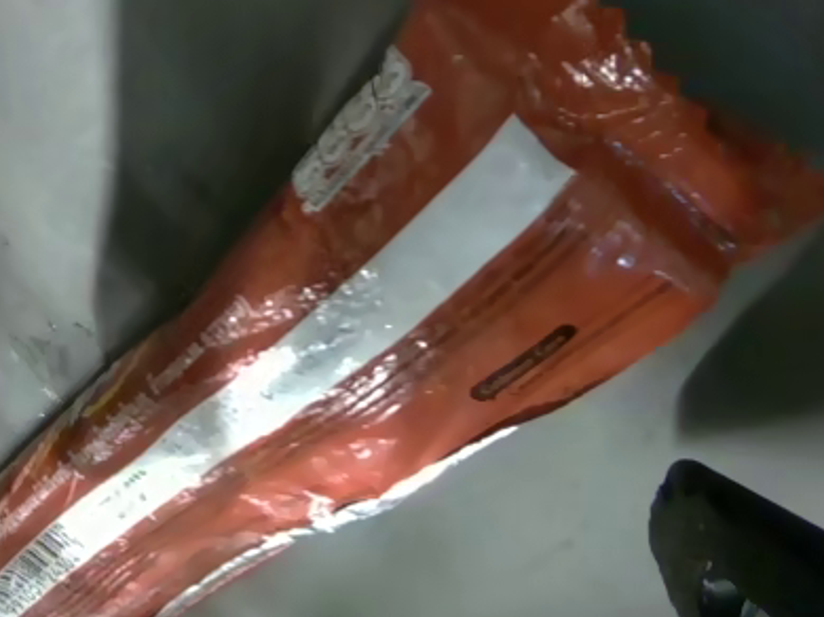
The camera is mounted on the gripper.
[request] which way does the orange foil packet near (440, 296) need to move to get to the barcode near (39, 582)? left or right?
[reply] left
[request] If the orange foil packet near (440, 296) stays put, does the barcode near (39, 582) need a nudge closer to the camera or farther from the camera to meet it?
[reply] closer
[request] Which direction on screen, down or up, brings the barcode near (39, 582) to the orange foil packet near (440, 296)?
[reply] up
